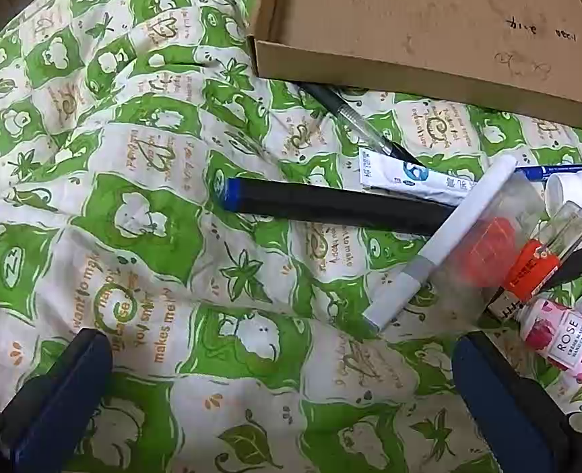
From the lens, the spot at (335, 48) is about 10.7in away.
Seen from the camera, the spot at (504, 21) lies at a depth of 11.1in.
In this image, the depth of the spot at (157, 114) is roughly 7.8in.
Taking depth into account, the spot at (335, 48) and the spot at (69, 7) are 8.4in apart.
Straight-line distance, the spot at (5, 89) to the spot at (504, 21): 16.1in.
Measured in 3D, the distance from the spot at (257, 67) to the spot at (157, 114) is 3.3in.
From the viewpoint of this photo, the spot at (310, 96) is 10.5in away.
